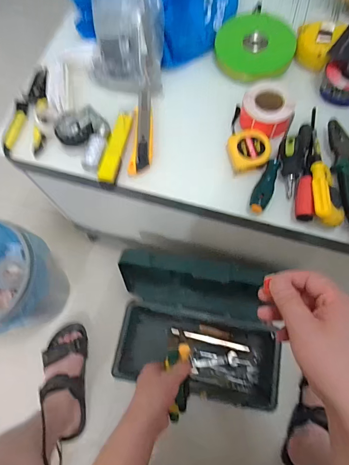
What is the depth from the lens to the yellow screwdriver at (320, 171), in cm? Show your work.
Opposite edges: (312, 110), (342, 223)
Actual size across the view ≈ 16.3 cm
Size in pixels = sqrt((342 - 312)^2 + (223 - 110)^2) = 117 px
Focal length ≈ 310 px
Distance = focal length * actual size / size in pixels = 310 * 16.3 / 117 = 43.2 cm
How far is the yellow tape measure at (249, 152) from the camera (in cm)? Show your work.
Opposite edges: (226, 151), (271, 151)
Actual size across the view ≈ 6.6 cm
Size in pixels = 271 - 226 = 45 px
Distance = focal length * actual size / size in pixels = 310 * 6.6 / 45 = 45.5 cm
